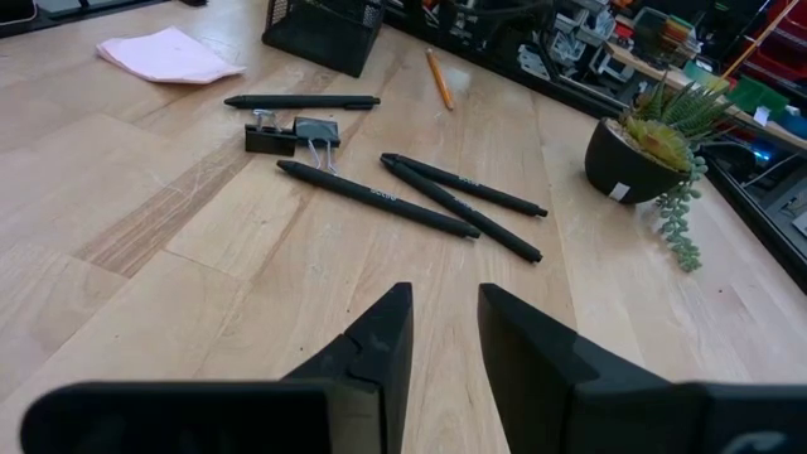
Question: In the camera's view, which way, left or right, should the binder clip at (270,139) be pushed to move it away from the gripper?
A) left B) right
Answer: A

Question: Because of the binder clip, which side of the frame is the safe lane, right or left?
A) left B) right
Answer: B

